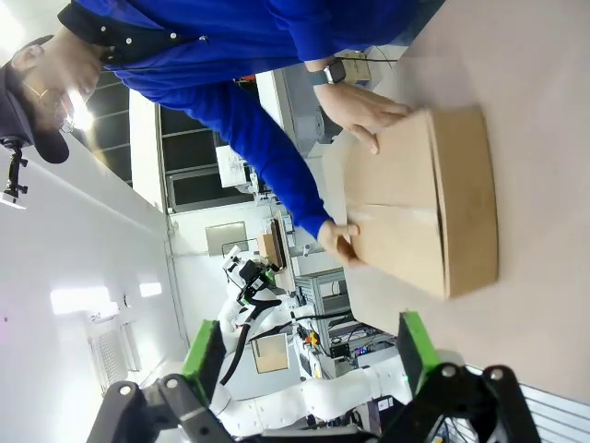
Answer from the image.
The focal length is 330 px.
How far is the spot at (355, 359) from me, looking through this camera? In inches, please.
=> 87.2 in or so.
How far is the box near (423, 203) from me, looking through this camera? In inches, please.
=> 17.2 in or so.
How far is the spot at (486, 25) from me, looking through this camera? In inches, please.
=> 13.7 in or so.
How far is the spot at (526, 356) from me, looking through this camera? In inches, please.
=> 14.8 in or so.
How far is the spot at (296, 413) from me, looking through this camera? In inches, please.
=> 34.4 in or so.
